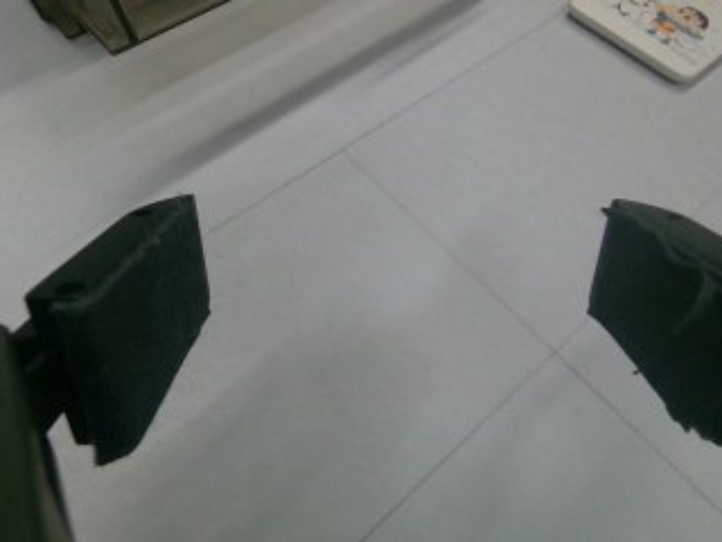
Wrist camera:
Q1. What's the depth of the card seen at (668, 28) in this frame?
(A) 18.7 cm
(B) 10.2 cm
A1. (A) 18.7 cm

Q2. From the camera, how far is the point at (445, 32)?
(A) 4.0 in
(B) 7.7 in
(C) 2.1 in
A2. (B) 7.7 in

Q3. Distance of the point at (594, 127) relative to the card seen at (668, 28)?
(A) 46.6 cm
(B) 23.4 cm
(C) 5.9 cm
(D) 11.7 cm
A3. (C) 5.9 cm

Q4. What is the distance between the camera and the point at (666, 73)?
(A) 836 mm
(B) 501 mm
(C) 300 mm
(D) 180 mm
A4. (D) 180 mm

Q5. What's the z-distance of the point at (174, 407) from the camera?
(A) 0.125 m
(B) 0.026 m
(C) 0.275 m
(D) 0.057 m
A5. (A) 0.125 m

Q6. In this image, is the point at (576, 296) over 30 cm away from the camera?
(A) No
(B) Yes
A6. (A) No

